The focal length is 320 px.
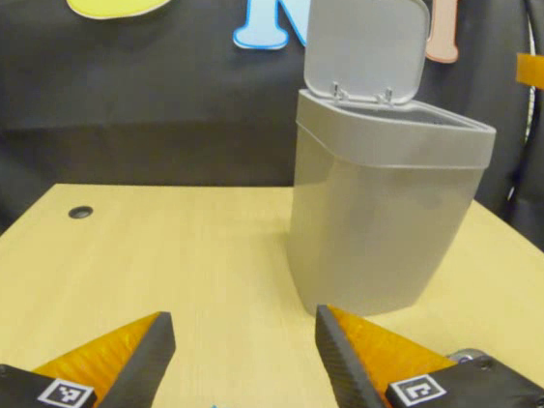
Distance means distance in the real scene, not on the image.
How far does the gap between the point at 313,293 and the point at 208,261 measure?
0.660 ft

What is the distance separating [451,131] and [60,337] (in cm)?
53.6

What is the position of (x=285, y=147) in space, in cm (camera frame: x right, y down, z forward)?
(3.6, -16.3, 77.9)

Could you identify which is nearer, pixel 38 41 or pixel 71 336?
pixel 71 336

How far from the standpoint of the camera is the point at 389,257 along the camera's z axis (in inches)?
13.59

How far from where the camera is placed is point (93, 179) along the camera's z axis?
736mm

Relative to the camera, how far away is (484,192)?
37.71 inches

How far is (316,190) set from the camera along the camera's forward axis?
1.188 feet

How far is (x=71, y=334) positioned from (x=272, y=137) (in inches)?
25.51

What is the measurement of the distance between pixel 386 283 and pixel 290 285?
0.150m

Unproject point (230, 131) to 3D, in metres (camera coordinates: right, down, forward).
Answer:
(-0.100, -0.200, 0.734)

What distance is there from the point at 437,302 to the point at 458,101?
691mm

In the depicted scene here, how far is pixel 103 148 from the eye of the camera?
2.283ft

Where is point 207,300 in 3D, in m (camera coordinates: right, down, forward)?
(-0.089, 0.157, 0.416)

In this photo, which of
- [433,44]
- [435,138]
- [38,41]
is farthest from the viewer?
[433,44]

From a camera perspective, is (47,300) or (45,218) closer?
(47,300)

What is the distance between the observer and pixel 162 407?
244 mm

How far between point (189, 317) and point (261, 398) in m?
0.161

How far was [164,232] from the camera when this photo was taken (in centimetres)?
56.9

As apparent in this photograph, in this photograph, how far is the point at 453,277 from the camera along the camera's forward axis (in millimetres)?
487

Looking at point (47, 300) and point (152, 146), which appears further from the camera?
point (152, 146)

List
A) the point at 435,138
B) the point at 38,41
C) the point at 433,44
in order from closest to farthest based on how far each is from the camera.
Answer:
the point at 435,138 < the point at 38,41 < the point at 433,44

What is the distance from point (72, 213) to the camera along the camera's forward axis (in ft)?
1.935
